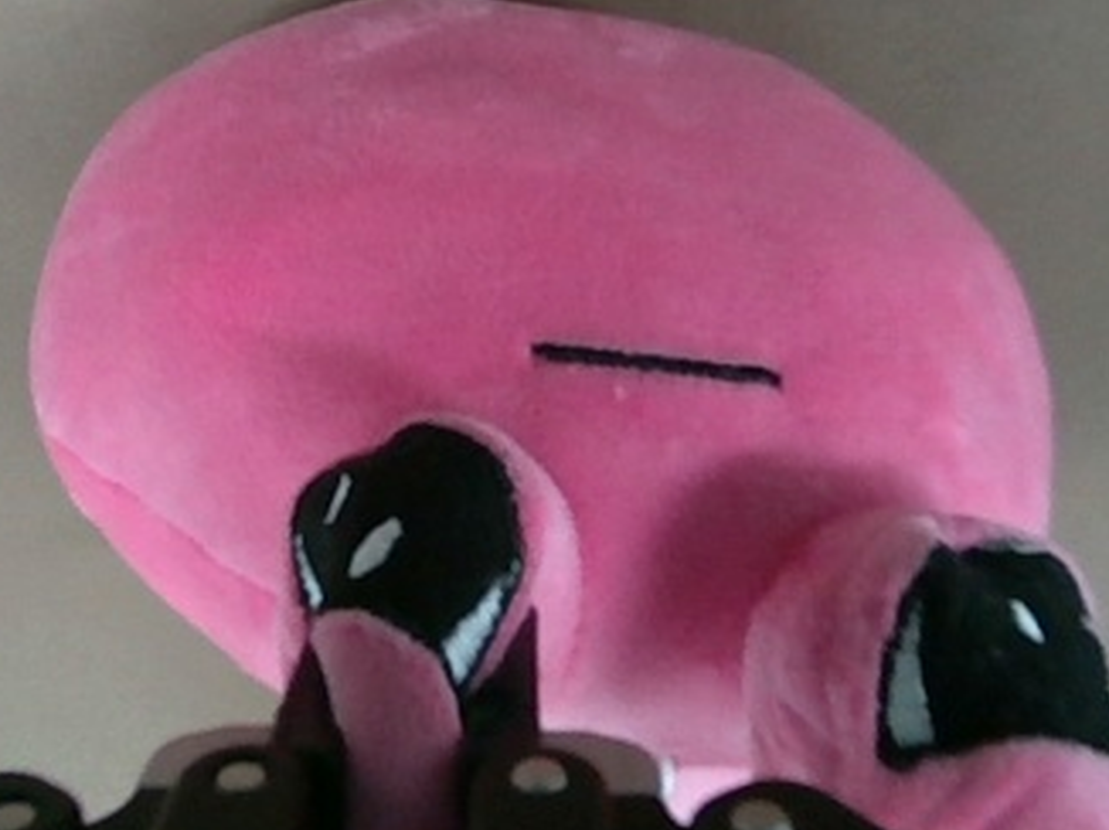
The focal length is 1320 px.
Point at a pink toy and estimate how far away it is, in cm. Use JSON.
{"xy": [467, 314], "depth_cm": 18.5}
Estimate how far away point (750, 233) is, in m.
0.194
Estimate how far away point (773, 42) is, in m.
0.289
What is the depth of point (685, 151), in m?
0.202
